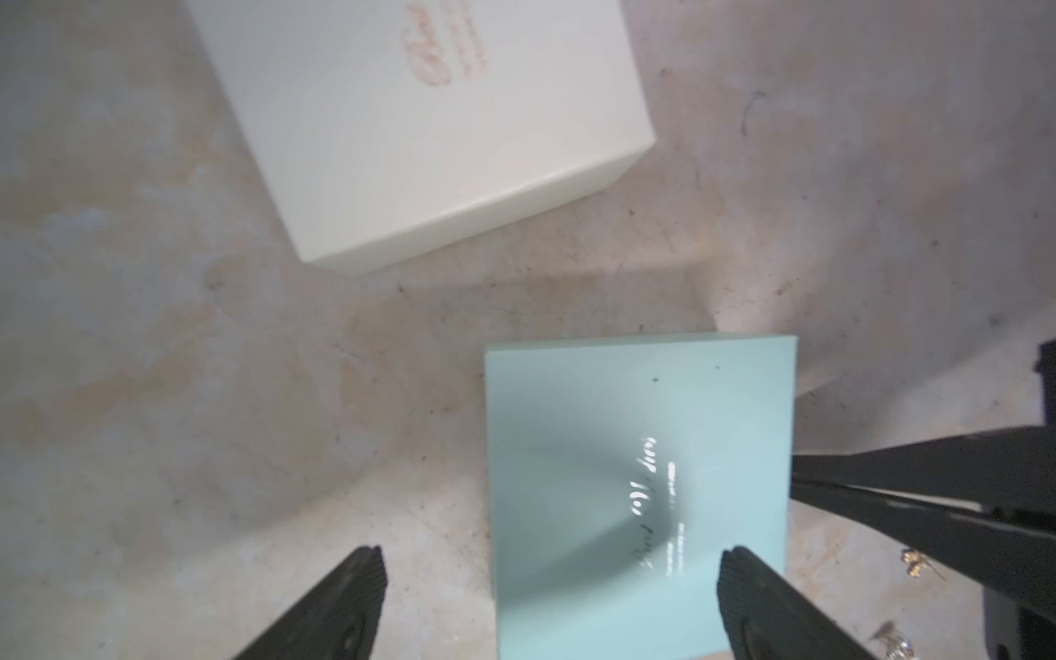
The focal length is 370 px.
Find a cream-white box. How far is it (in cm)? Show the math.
Position in the image: (430, 120)
Opposite edges: (245, 137), (654, 137)
Size in the image = 654 - 245 = 409 px
Real size ≈ 9.3 cm
Distance = focal length * real size / size in the image = 370 * 9.3 / 409 = 8.4 cm
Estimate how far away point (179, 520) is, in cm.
11.2
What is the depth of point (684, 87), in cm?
13.1
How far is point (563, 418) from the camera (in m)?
0.095
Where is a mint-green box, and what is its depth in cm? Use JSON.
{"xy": [639, 432], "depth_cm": 9.9}
